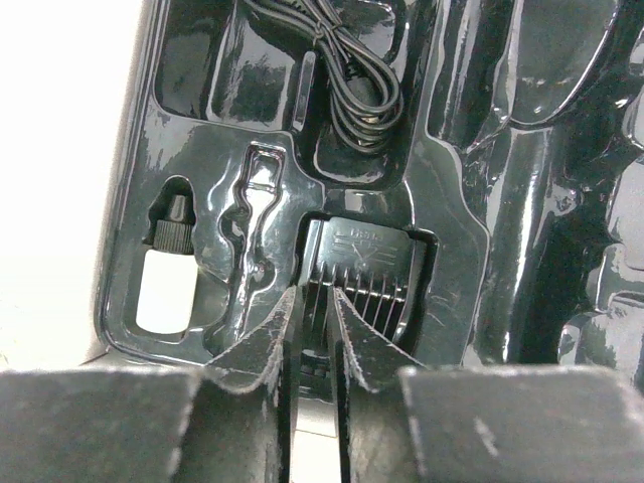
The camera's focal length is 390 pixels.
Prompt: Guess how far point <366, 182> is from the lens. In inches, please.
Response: 7.0 inches

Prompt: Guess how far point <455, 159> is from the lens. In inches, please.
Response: 5.9 inches

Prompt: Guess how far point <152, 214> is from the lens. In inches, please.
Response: 6.0 inches

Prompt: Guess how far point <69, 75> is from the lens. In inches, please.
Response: 8.0 inches

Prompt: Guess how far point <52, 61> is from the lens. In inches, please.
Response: 8.0 inches

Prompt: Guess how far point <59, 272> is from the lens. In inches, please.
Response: 8.1 inches

